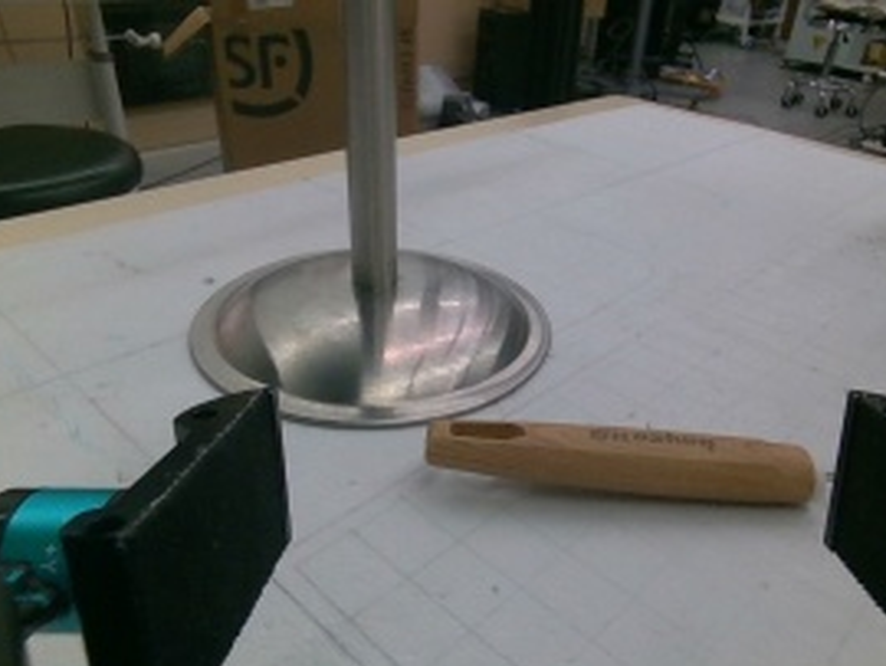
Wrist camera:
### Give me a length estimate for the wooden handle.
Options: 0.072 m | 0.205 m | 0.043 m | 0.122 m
0.122 m

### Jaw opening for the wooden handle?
0.020 m

